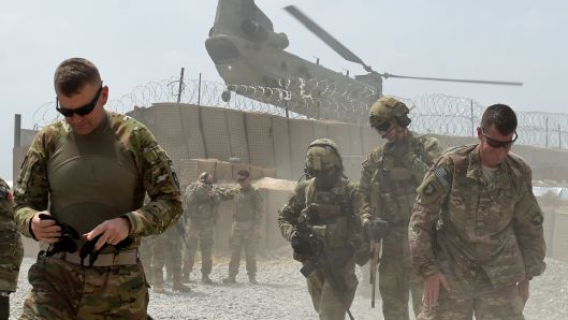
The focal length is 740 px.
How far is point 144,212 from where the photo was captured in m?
2.83

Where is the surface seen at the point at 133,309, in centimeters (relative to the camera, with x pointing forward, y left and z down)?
(294, 60, 60)

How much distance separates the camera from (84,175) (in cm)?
293

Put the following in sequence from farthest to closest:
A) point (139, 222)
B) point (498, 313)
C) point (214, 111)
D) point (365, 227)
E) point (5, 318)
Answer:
point (214, 111)
point (365, 227)
point (498, 313)
point (5, 318)
point (139, 222)

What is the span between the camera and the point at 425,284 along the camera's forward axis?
4.14m

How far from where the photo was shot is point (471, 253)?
13.6 feet

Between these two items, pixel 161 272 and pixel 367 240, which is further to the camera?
pixel 161 272

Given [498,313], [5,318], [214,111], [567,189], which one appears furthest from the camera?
[214,111]

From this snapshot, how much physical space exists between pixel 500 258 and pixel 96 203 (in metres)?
2.30

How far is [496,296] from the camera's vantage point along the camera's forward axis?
4.06 metres

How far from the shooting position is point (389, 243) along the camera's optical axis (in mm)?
5720

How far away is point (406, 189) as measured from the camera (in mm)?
5789

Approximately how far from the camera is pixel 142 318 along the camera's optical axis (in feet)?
9.84

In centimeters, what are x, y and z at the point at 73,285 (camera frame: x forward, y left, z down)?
(290, 82, 49)

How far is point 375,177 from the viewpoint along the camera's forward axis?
586 centimetres

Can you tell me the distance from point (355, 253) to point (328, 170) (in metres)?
0.69

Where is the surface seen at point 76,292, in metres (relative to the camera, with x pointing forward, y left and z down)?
(2.90, 0.81, 0.52)

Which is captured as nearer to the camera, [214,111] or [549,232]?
[549,232]

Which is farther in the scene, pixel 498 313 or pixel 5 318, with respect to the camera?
pixel 498 313

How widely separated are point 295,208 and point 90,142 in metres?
3.08

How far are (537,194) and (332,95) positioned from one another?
9.41 m

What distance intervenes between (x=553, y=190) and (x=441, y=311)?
419 inches

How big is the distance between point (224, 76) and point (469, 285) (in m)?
17.8
